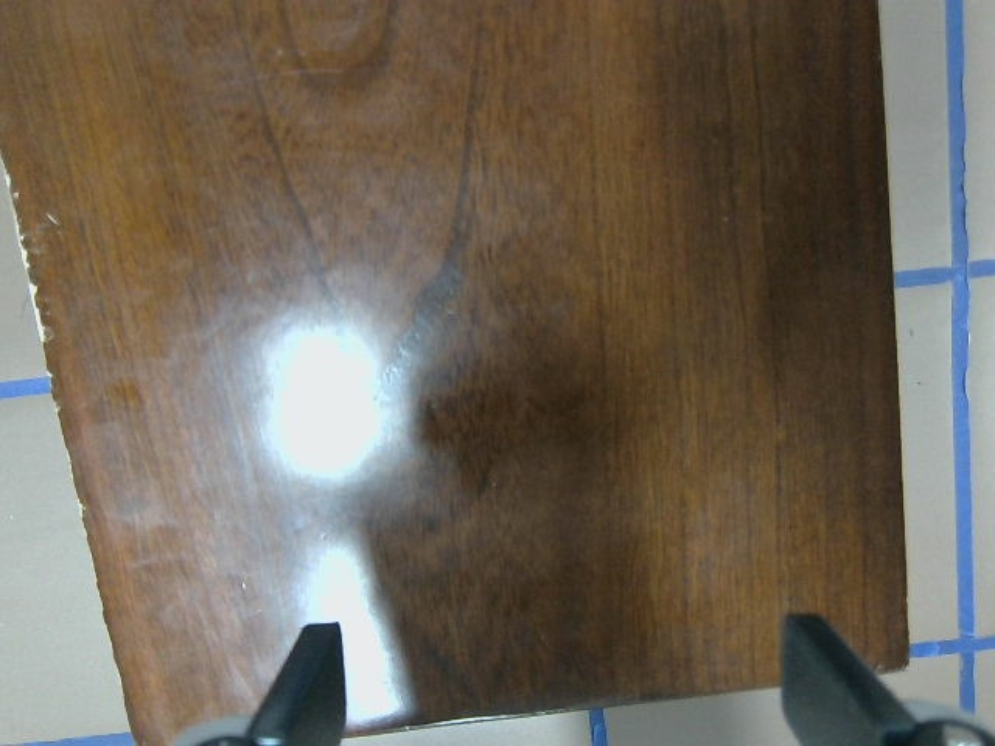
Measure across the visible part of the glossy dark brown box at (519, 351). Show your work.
Real size ≈ 25.5 cm
Edges: (53, 374), (895, 333)
Size in pixels = √((895 - 53)² + (374 - 333)²) = 843 px
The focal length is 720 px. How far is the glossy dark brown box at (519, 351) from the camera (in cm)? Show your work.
Depth = focal length × real size / size in pixels = 720 × 25.5 / 843 = 21.8 cm
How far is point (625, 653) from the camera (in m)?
0.233
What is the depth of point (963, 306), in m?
0.429
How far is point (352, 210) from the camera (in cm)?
21.1
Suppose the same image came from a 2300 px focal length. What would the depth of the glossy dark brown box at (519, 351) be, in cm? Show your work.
Depth = focal length × real size / size in pixels = 2300 × 25.5 / 843 = 69.6 cm
